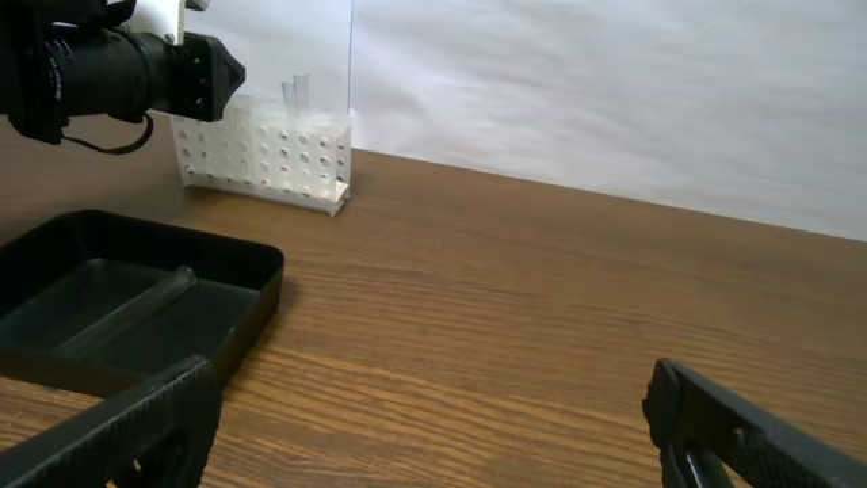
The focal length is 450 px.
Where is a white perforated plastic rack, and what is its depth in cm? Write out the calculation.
Pixel: (268, 155)
Edge pixels: (174, 132), (349, 166)
Span in the image = sqrt((349 - 174)^2 + (166 - 132)^2) = 178 px
True span ≈ 18.9 cm
Depth = focal length * true span / span in the image = 450 * 18.9 / 178 = 47.8 cm
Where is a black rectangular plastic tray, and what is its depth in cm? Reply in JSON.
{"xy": [95, 256], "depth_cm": 36.7}
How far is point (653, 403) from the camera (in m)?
0.10
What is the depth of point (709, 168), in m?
0.59
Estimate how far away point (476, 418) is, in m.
0.30
